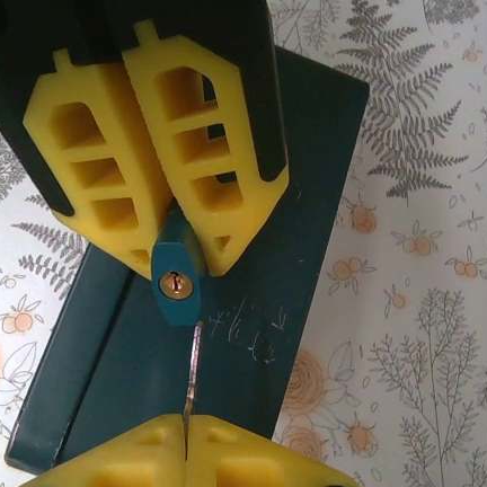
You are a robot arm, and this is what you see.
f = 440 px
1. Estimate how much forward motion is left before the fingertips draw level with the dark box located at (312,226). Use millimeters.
It's 79 mm.
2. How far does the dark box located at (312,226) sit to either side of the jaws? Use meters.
0.047 m right.
